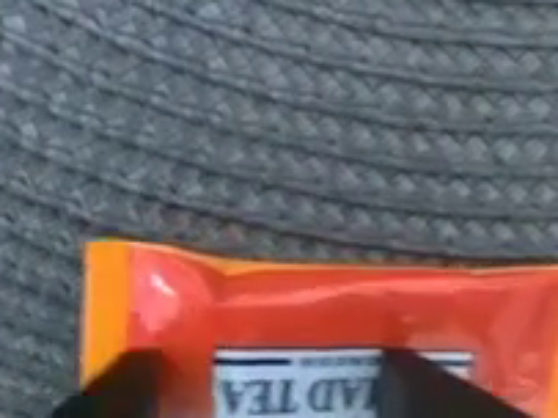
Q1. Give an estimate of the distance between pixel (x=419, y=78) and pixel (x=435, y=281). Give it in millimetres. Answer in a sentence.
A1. A straight line from pixel (x=419, y=78) to pixel (x=435, y=281) would be 25 millimeters long.

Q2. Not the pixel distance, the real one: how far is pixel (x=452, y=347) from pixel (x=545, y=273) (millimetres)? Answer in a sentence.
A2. The estimated distance from pixel (x=545, y=273) to pixel (x=452, y=347) is 15 millimeters.

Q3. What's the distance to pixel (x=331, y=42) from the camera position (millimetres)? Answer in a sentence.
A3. The distance from the camera to pixel (x=331, y=42) comes out to 109 millimeters.

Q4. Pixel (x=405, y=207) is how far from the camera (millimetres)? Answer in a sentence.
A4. Pixel (x=405, y=207) has a depth from the camera of 114 millimeters.

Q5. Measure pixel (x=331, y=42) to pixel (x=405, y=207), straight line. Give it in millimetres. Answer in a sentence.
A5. Pixel (x=331, y=42) and pixel (x=405, y=207) sit about 23 millimeters from each other.

